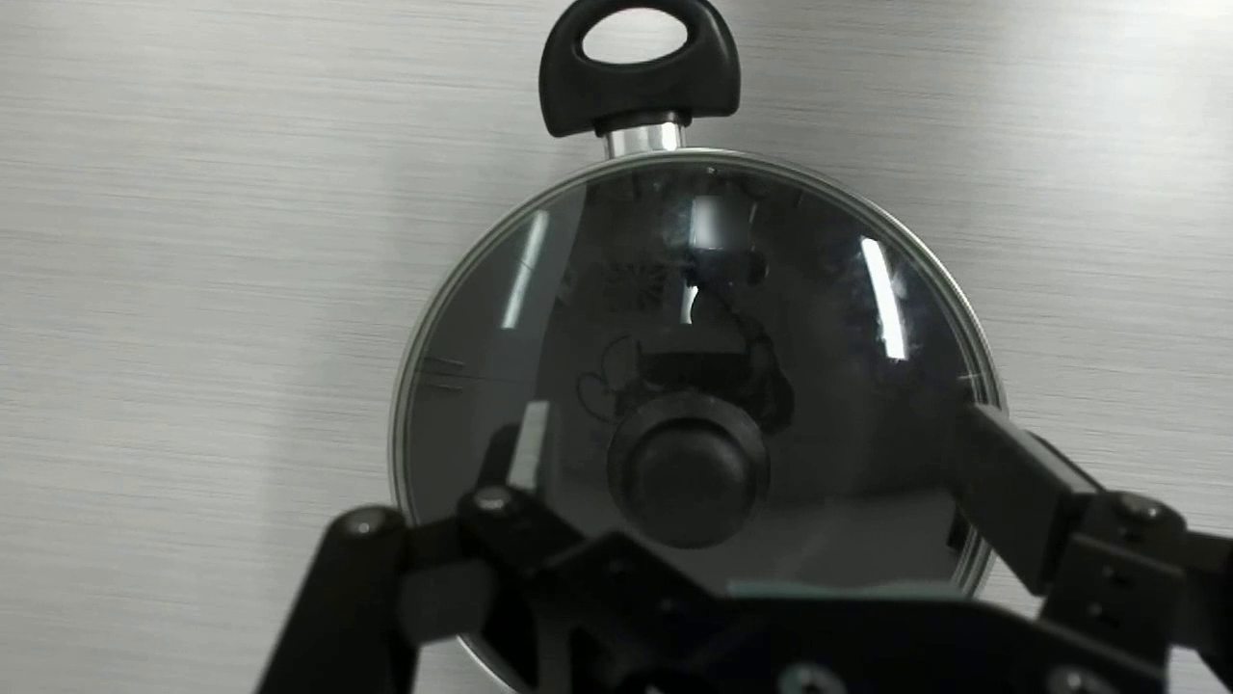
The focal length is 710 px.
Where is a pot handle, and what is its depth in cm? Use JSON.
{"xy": [601, 97], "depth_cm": 28.7}
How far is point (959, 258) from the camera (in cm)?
38.9
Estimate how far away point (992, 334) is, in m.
0.391
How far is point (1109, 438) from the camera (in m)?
0.391
